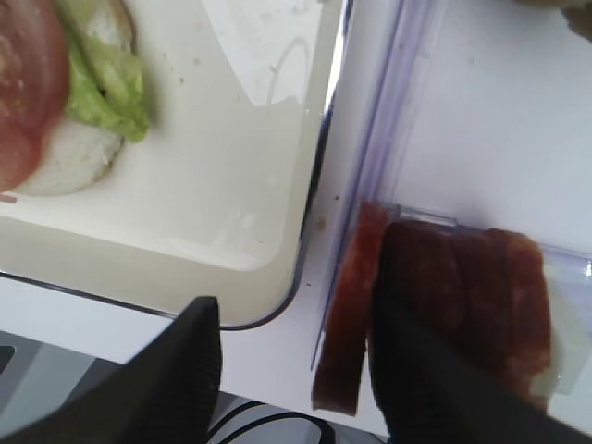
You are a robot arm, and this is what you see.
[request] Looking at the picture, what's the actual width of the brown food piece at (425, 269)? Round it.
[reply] 2 centimetres.
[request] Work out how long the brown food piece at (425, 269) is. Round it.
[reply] 3 centimetres.
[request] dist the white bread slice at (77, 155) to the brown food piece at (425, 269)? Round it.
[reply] 12 centimetres.
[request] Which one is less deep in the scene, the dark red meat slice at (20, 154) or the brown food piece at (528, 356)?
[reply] The brown food piece.
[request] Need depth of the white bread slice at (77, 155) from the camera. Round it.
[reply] 16 centimetres.
